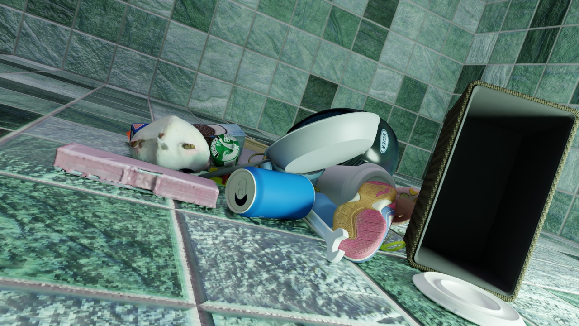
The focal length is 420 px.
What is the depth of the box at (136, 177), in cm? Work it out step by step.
Edge pixels: (56, 153), (217, 197)
Real span across the line of sight: about 25.3 cm
Span in the image = sqrt((217 - 56)^2 + (197 - 153)^2) = 167 px
Distance from the camera = focal length * real span / span in the image = 420 * 25.3 / 167 = 63.6 cm
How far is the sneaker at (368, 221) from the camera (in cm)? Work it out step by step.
Edge pixels: (364, 182), (364, 260)
Real span across the line of sight: about 13.1 cm
Span in the image = 260 - 182 = 78 px
Distance from the camera = focal length * real span / span in the image = 420 * 13.1 / 78 = 70.5 cm
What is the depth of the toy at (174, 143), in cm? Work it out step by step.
Edge pixels: (130, 138), (210, 160)
Real span across the line of sight: about 14.9 cm
Span in the image = sqrt((210 - 130)^2 + (160 - 138)^2) = 83 px
Distance from the camera = focal length * real span / span in the image = 420 * 14.9 / 83 = 75.4 cm
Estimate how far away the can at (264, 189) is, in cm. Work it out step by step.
Edge pixels: (225, 188), (314, 200)
Real span across the line of sight: about 14.9 cm
Span in the image = sqrt((314 - 225)^2 + (200 - 188)^2) = 90 px
Distance from the camera = focal length * real span / span in the image = 420 * 14.9 / 90 = 69.5 cm
